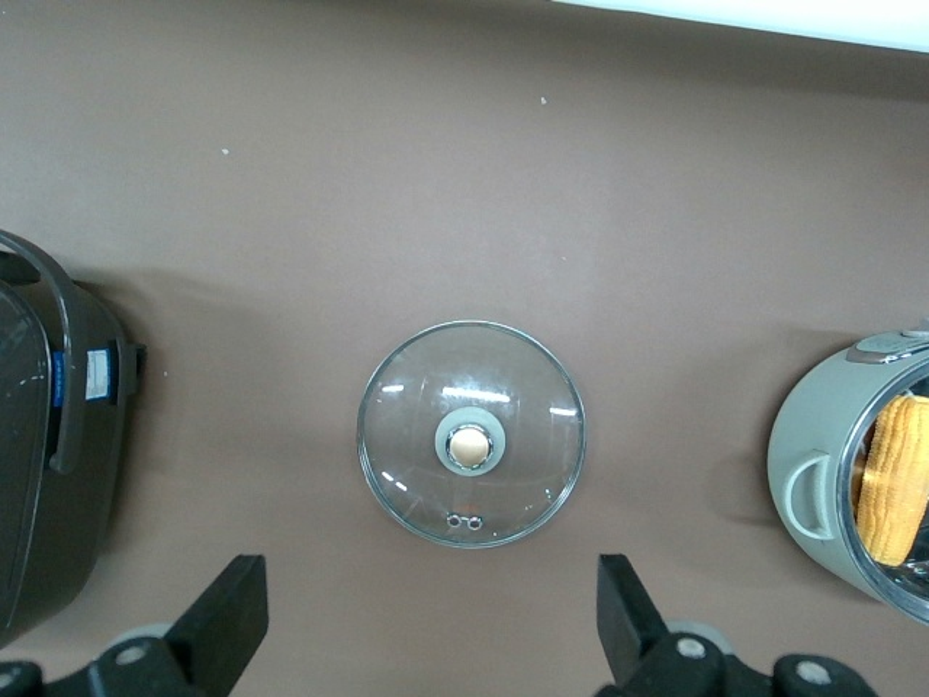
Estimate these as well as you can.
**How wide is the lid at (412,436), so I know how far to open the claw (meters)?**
0.239m

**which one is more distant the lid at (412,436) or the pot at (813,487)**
the lid

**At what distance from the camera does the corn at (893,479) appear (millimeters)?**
508mm

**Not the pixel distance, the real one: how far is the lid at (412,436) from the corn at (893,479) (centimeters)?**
45.5cm

